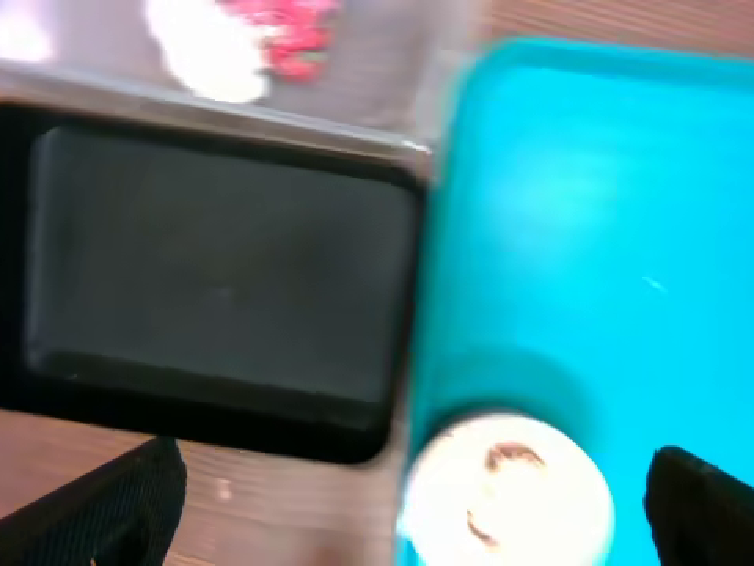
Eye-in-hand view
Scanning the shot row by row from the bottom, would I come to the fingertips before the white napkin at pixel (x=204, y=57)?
yes
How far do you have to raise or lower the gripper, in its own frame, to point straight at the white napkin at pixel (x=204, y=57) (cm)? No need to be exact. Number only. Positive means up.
6
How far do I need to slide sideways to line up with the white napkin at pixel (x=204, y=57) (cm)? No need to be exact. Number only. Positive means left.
13
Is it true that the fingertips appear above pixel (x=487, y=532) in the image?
yes
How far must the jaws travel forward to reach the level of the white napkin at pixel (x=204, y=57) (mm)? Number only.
276
